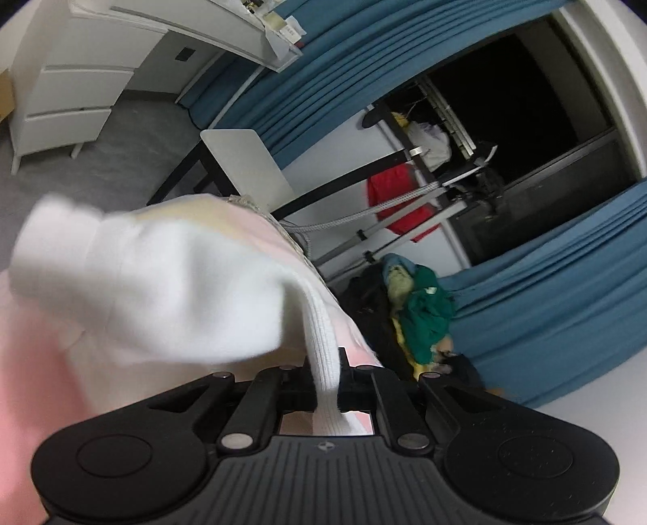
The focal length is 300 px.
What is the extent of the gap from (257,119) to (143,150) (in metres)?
0.728

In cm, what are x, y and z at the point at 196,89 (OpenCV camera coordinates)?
(-82.8, -125.5, 157.9)

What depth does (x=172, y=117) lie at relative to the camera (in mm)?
1558

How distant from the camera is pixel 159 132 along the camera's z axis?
1.411 meters

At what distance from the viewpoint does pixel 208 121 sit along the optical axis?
1.684 m

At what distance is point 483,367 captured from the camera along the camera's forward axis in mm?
2035

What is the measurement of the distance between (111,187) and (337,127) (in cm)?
129.2

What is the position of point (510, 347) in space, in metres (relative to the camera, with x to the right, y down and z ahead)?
(1.365, 0.477, 1.914)

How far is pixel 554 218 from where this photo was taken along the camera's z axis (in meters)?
1.635

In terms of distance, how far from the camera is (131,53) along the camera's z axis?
0.613 m

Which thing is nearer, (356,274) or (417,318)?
(417,318)

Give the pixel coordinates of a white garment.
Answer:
(170, 291)

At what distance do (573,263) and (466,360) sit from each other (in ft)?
3.239

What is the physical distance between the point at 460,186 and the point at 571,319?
1487 mm

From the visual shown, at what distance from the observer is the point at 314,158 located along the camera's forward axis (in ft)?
5.867

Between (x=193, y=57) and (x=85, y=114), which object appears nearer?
(x=85, y=114)

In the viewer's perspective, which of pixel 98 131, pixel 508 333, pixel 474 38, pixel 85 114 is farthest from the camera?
pixel 508 333

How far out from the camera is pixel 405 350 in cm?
147.5
